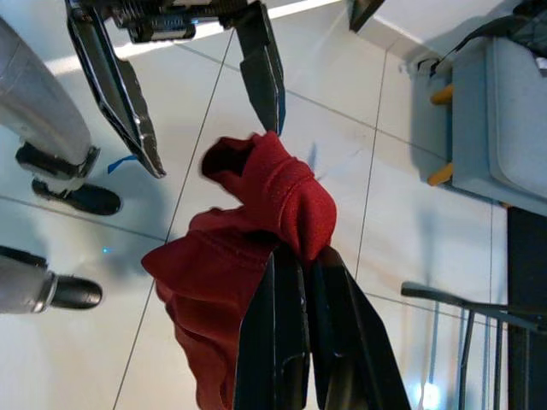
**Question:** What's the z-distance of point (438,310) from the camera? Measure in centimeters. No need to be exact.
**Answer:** The distance from the camera to point (438,310) is 108 centimeters.

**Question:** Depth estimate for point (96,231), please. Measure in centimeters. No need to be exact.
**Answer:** The range from the camera to point (96,231) is 82 centimeters.

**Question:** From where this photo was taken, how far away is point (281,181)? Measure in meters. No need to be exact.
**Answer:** Point (281,181) lies at roughly 0.09 meters from the camera.

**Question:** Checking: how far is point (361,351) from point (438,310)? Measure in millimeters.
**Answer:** Taking depth into account, point (361,351) and point (438,310) are 1167 millimeters apart.

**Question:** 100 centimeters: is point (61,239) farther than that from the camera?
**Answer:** No

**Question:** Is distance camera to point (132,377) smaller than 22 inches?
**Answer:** No

